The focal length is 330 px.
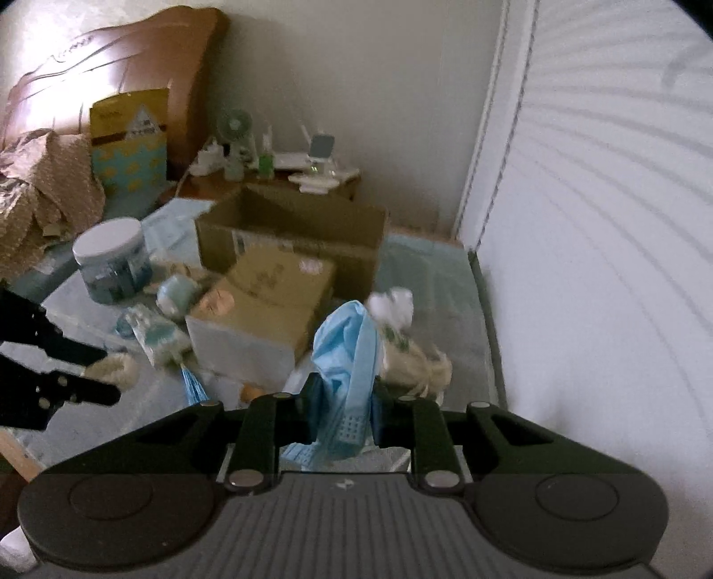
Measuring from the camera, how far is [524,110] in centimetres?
37.1

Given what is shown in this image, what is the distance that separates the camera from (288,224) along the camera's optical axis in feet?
1.564

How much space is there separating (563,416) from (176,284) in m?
0.362

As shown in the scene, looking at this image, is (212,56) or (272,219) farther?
(212,56)

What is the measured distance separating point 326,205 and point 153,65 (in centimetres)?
95.5

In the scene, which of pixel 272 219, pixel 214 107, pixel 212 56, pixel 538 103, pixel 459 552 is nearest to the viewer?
pixel 459 552

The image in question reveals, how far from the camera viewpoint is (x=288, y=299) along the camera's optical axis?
0.275 meters

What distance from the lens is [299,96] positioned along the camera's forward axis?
0.894 m

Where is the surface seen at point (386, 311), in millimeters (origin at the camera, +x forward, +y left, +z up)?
(310, -34, -4)

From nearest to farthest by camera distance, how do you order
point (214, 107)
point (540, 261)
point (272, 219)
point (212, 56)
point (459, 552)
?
point (459, 552) → point (540, 261) → point (272, 219) → point (212, 56) → point (214, 107)

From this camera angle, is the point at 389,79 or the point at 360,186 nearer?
the point at 389,79

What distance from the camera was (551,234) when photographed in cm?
27.1

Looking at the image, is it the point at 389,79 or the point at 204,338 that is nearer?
the point at 204,338

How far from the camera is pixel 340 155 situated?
38.99 inches

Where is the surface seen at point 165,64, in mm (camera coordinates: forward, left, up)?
(733, 593, 784)

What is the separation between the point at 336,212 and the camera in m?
0.451

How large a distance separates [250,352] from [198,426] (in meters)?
0.179

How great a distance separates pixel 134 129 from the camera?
698 mm

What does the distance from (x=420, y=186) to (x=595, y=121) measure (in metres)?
0.849

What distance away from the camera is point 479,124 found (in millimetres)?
824

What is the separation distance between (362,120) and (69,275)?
0.911 m

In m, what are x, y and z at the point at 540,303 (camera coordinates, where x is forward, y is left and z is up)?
(0.274, -0.179, 0.002)

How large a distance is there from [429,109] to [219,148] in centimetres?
64.3
